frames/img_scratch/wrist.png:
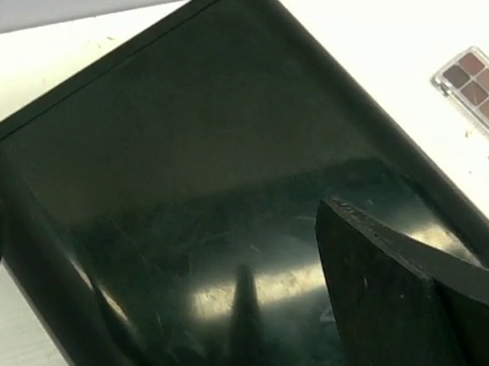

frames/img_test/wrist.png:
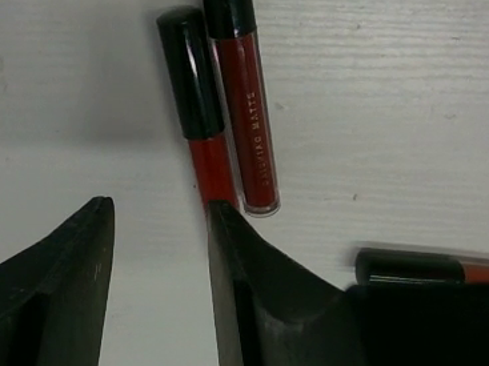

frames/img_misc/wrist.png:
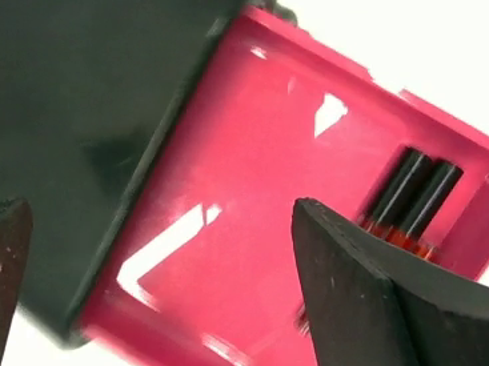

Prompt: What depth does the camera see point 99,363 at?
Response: Approx. 17.0 inches

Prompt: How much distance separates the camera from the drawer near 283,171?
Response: Approx. 10.0 inches

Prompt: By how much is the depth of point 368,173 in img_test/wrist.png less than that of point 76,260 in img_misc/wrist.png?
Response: 1.4 inches

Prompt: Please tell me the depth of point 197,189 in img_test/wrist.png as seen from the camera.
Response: Approx. 7.3 inches

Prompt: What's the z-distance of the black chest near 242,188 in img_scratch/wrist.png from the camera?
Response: Approx. 9.0 inches

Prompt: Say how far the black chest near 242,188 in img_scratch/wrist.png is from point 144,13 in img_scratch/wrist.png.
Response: Approx. 11.3 inches

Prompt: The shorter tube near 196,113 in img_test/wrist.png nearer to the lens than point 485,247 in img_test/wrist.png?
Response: Yes

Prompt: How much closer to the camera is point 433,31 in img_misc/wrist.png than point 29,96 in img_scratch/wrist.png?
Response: 2.3 inches

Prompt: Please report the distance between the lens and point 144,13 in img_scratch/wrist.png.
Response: Approx. 17.9 inches

